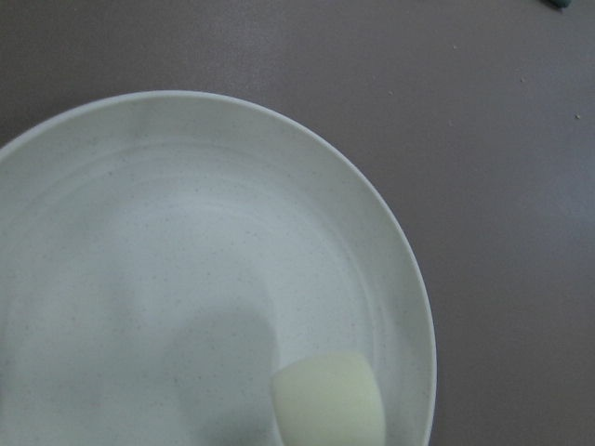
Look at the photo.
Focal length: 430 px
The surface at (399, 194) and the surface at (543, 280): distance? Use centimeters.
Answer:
13.4 centimeters
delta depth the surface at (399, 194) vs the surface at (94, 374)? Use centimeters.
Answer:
9.9 centimeters
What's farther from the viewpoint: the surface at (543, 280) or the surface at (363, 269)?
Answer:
The surface at (543, 280)
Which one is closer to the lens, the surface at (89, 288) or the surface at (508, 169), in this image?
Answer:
The surface at (89, 288)
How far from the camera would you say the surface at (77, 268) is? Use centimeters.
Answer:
16.1 centimeters
